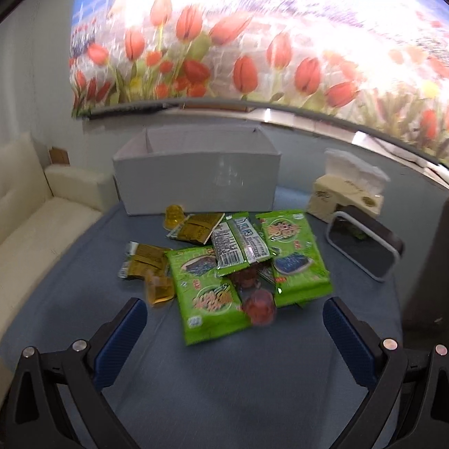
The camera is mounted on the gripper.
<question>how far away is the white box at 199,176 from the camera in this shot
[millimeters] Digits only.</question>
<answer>340</answer>
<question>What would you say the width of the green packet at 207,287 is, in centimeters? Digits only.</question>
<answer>7.2</answer>
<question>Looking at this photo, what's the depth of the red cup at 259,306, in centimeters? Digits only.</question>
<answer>23.6</answer>
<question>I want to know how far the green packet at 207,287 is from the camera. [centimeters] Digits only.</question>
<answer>26.0</answer>
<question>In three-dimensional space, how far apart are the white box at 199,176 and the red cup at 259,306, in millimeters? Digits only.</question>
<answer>226</answer>
